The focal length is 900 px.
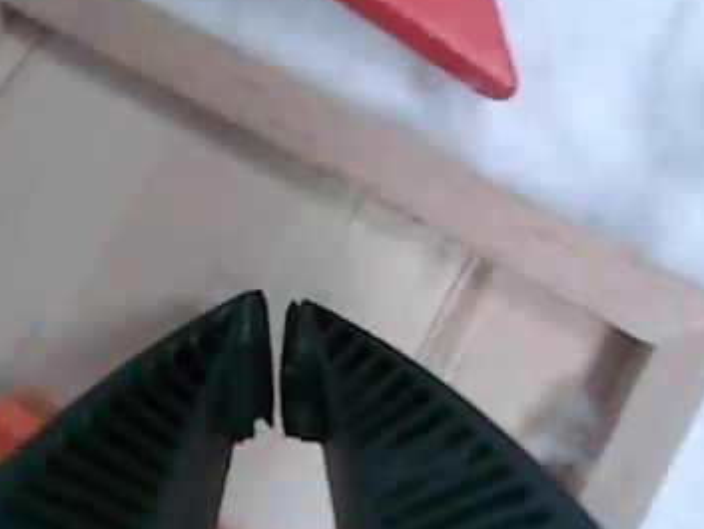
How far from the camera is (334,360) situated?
0.371ft

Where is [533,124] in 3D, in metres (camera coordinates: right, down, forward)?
(0.027, -0.020, 0.131)

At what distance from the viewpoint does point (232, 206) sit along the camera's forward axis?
0.130 m

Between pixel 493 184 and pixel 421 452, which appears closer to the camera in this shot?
pixel 421 452

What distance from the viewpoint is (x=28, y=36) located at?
4.90 inches

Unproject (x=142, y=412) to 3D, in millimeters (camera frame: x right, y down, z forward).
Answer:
(-24, 17, 103)

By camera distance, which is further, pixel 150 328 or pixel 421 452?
pixel 150 328

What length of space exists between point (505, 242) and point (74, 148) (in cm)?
6.4

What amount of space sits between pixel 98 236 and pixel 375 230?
0.132ft

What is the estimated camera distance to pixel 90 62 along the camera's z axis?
0.125m

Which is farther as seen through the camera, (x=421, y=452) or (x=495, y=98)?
(x=495, y=98)

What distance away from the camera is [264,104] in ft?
0.419

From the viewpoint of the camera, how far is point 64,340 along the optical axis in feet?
0.431

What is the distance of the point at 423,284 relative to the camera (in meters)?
0.132

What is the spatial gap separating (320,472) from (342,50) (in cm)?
6.2

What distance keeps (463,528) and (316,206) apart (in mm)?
57

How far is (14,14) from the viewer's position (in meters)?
0.124

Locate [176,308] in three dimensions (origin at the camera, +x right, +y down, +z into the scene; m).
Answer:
(-0.026, 0.006, 0.132)

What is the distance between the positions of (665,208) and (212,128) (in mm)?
67

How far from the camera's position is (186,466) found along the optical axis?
0.326 ft

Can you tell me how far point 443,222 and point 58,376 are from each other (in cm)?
6.1
